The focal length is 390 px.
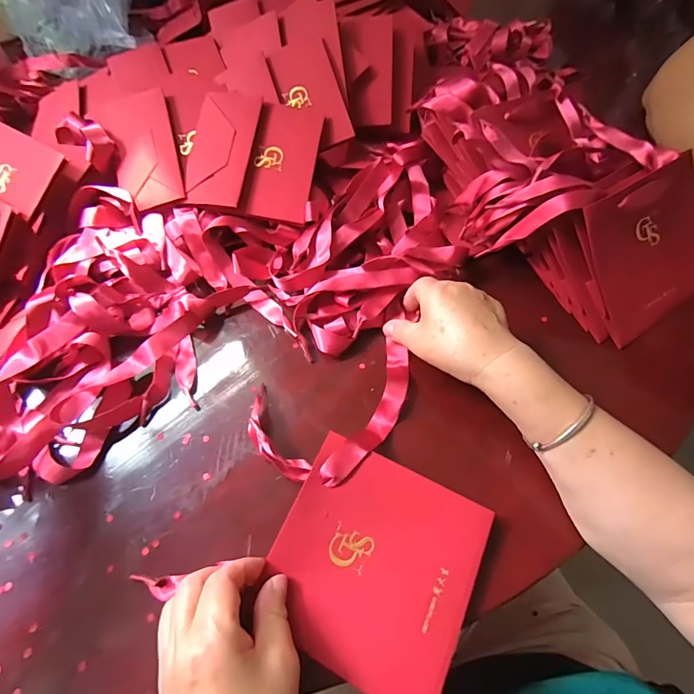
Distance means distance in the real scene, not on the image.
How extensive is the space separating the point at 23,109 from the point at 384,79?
0.565m

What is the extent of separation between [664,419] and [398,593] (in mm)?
276

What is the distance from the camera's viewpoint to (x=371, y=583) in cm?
28.0

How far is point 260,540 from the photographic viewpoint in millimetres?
304

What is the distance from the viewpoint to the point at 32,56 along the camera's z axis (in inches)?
27.45

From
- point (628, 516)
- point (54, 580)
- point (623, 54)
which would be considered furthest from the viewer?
point (623, 54)

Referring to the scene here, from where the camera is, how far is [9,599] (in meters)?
0.291

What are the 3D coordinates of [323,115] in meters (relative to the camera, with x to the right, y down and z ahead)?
(-0.028, -0.270, 0.461)

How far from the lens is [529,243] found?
0.401 metres

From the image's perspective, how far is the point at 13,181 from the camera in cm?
42.4

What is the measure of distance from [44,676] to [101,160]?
18.30 inches

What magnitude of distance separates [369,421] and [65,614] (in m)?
0.264

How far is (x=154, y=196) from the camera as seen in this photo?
0.431 meters

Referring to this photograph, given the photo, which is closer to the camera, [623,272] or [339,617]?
[339,617]

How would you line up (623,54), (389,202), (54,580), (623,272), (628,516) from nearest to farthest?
(628,516)
(54,580)
(623,272)
(389,202)
(623,54)

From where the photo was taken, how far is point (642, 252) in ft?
1.228

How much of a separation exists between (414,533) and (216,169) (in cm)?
41.3

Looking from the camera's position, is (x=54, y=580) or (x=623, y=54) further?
(x=623, y=54)

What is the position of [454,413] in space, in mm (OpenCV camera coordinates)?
(100, 61, 364)

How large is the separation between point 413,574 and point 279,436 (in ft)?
0.492

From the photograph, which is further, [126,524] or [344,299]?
[344,299]

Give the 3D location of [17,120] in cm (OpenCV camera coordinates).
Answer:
(-50.0, -34.4, 59.9)

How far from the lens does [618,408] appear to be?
36.2 centimetres
